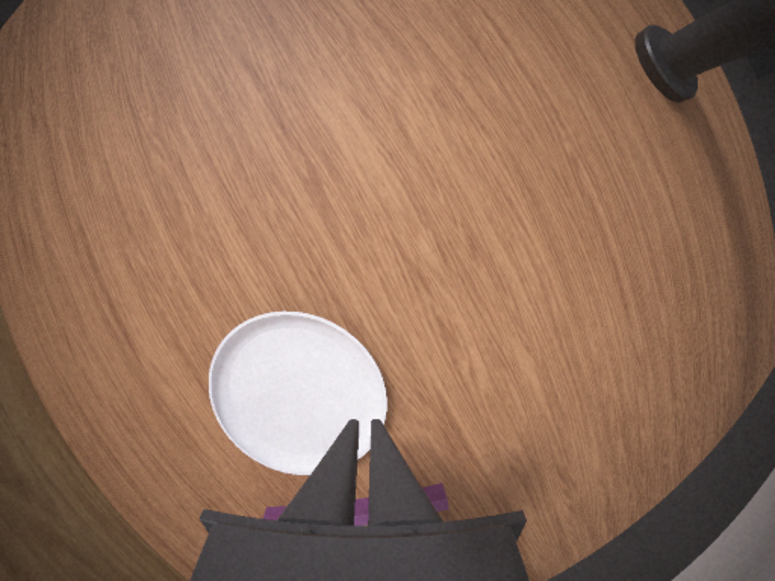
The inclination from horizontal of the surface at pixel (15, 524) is 90°.
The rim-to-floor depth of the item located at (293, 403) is 1 cm.
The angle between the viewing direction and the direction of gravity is 8°.
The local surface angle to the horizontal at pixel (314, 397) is 0°.
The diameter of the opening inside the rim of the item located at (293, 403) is 13 cm.
